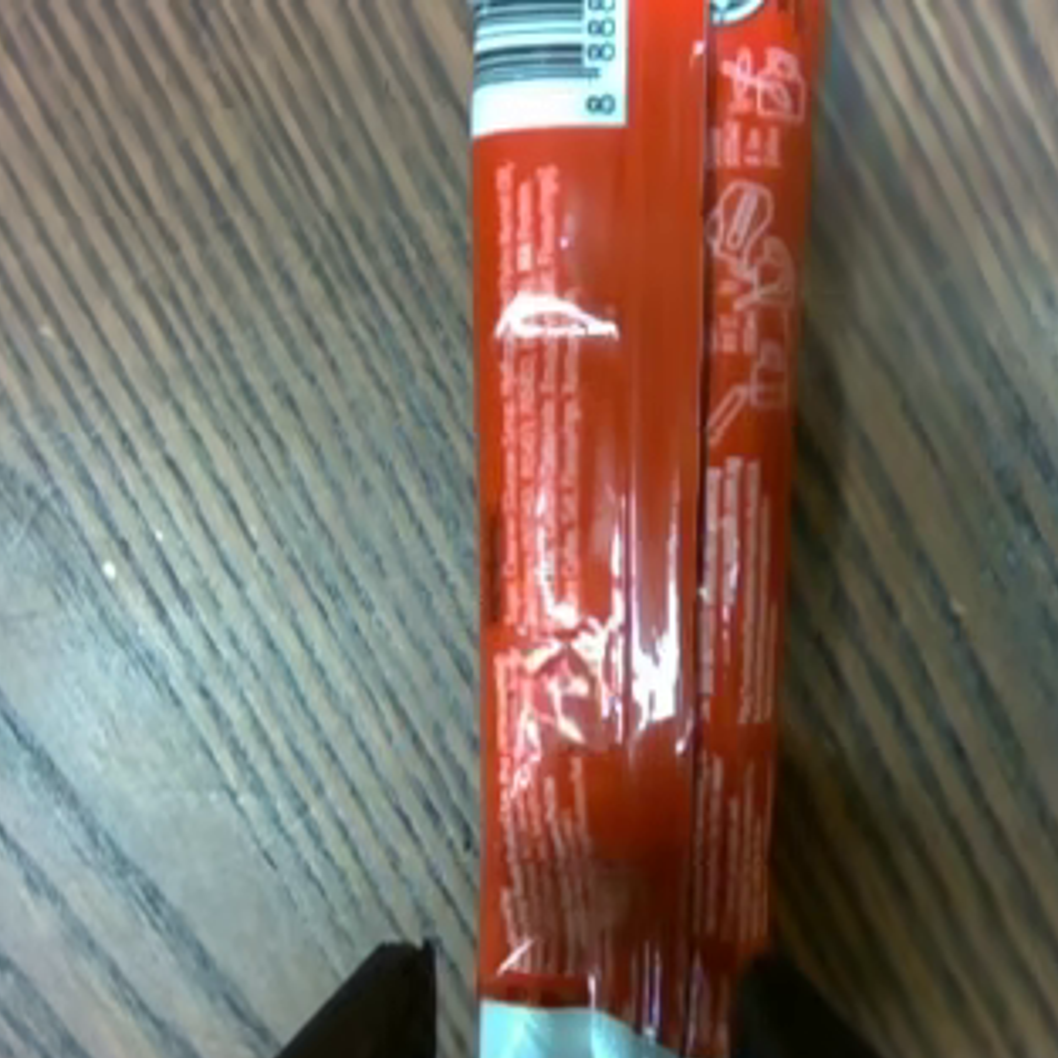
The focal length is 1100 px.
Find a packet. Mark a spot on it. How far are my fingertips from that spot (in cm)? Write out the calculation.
Where the fingertips would meet: pixel (589, 1007), depth ~ 9.5 cm
Packet: pixel (643, 96), depth ~ 8.7 cm
Ahead = object depth - fingertip depth = 8.7 - 9.5 = -0.8 cm
Right of the fingertips ~ 0.4 cm
Down from the fingertips ~ -7.5 cm
Distance = sqrt(ahead**2 + right**2 + down**2) = sqrt((-0.8)**2 + 0.4**2 + (-7.5)**2) = 7.6 cm
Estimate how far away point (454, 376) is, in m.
0.11
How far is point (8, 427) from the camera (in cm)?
11.6
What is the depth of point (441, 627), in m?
0.11
